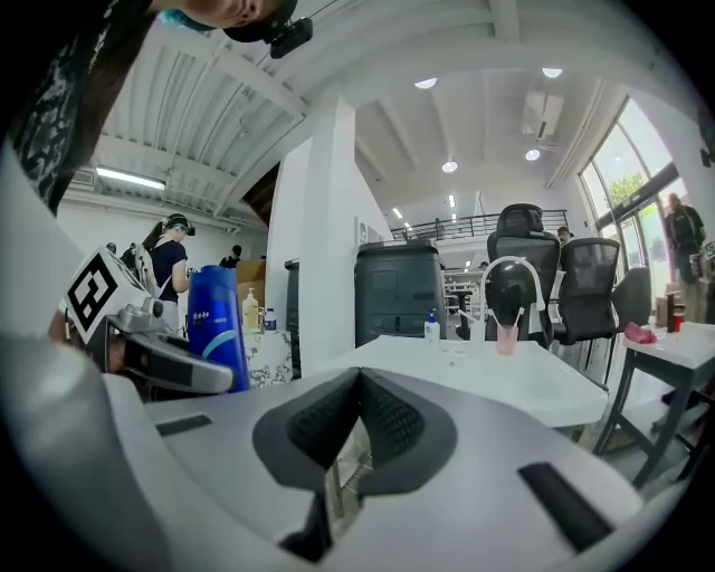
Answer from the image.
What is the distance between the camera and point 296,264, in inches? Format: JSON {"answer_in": 53.1}
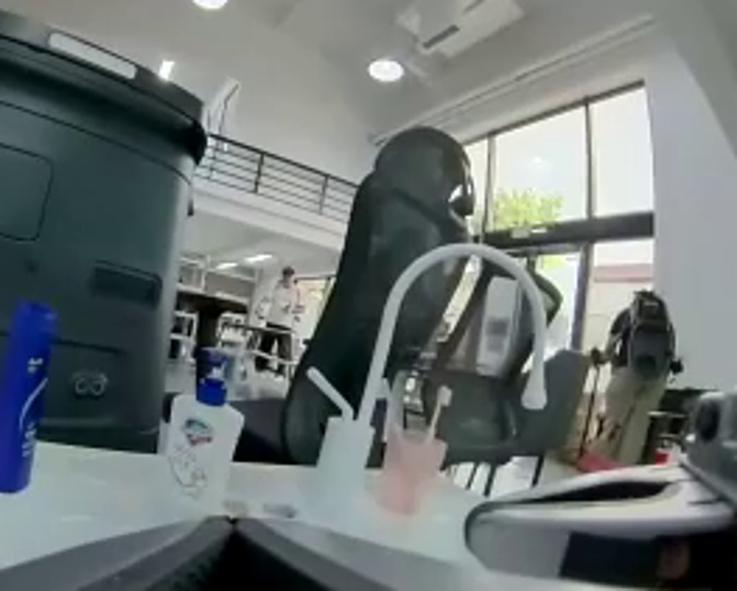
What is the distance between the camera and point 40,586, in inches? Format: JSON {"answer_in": 2.0}
